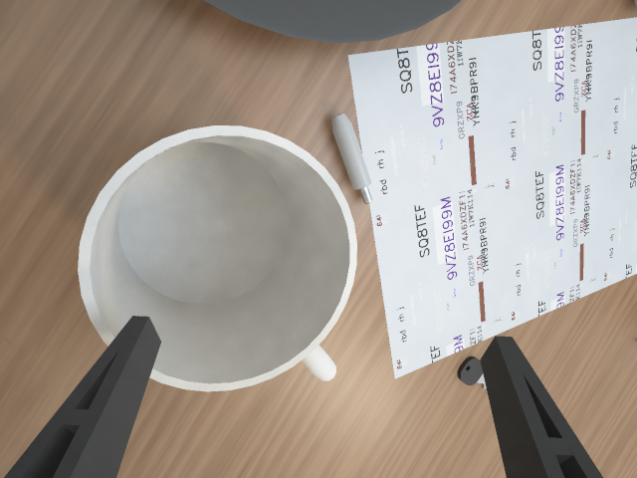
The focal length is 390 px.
end effector to the mug axial: 7.7 centimeters.
the plug separation from fingertips: 12.7 centimeters.
the sheet of paper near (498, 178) forward separation from the jaw tips along the gripper's pointing direction: 16.6 centimeters.
the mug L/R of the jaws: Left.
